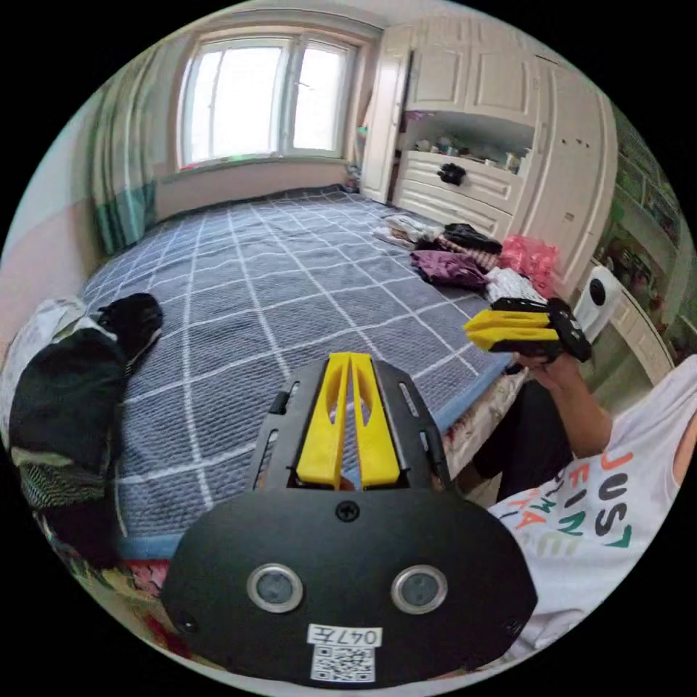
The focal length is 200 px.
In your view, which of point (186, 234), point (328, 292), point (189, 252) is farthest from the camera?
point (186, 234)

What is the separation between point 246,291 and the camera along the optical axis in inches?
20.33

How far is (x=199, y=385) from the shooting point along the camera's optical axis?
12.02 inches

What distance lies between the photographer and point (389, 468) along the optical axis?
6.4cm

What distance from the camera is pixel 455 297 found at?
2.157 feet

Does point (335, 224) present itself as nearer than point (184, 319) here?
No

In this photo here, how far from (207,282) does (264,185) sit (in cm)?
155.9

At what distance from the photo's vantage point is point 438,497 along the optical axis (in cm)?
4.8

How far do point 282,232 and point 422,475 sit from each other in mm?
1096

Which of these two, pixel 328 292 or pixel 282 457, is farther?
pixel 328 292

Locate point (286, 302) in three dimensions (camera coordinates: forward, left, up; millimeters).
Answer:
(506, 165, 134)

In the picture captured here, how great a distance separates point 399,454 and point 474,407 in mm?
394

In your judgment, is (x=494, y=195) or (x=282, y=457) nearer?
(x=282, y=457)

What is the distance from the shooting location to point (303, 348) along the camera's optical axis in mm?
403

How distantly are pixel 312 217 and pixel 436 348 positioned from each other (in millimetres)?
1157

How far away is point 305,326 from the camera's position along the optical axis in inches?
17.70

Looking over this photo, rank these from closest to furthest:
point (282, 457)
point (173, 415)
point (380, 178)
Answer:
point (282, 457), point (173, 415), point (380, 178)

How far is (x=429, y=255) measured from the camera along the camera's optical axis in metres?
0.725

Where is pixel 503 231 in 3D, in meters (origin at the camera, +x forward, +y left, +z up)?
(0.867, -0.899, 0.720)

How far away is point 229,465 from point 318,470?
0.853 feet

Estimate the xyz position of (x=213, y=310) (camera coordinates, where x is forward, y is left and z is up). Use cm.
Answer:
(44.4, 34.8, 11.1)

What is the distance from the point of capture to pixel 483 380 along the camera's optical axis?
0.416 meters

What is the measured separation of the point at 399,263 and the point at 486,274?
0.451 meters
